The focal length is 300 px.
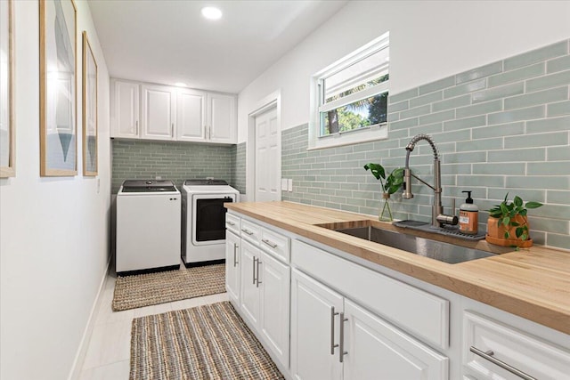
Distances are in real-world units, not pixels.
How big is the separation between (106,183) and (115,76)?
4.53 ft

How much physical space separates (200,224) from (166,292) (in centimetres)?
101

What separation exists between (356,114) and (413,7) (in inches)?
28.4

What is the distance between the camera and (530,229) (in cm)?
113

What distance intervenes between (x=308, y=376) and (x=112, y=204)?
3488 millimetres

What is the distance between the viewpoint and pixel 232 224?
2.44m

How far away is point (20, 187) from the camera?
0.88m

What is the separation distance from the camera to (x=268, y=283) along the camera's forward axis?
5.84 feet

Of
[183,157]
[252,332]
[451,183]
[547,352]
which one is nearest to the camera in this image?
[547,352]

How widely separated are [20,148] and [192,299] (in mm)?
2180

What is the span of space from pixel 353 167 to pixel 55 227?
5.52ft

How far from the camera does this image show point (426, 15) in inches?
60.7

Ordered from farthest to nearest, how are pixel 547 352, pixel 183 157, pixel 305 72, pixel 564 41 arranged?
pixel 183 157 > pixel 305 72 > pixel 564 41 > pixel 547 352

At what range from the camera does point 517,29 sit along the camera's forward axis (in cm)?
117

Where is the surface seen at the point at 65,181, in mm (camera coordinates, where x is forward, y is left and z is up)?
(1434, 1061, 39)

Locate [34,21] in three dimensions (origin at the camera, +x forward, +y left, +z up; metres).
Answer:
(1.00, 0.85, 0.57)

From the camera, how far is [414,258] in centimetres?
89

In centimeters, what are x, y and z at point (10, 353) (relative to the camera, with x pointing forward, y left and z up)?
(79, 73, -44)

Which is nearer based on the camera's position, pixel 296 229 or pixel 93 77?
pixel 296 229

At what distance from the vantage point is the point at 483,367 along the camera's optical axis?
2.23ft

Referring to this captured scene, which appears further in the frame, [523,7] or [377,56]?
[377,56]

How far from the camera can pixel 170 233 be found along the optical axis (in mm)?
3568

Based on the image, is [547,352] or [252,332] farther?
[252,332]
